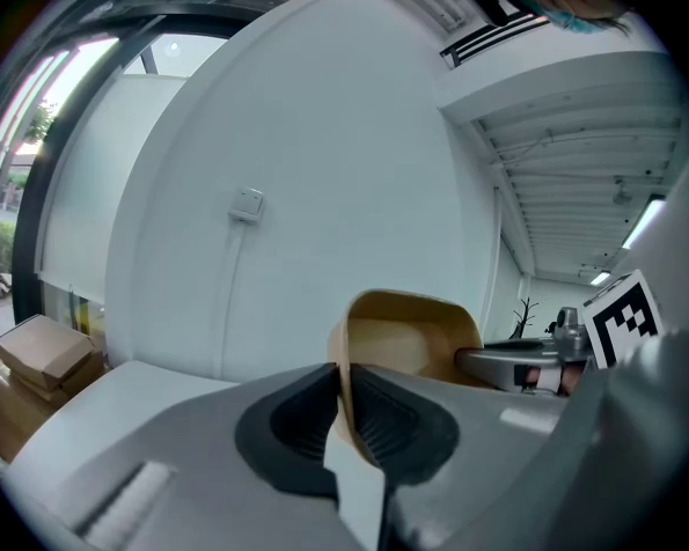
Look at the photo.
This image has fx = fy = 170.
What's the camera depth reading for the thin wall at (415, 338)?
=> 16.4 cm.
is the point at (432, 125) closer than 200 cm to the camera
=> Yes.
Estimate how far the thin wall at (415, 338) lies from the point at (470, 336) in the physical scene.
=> 6.5 cm.
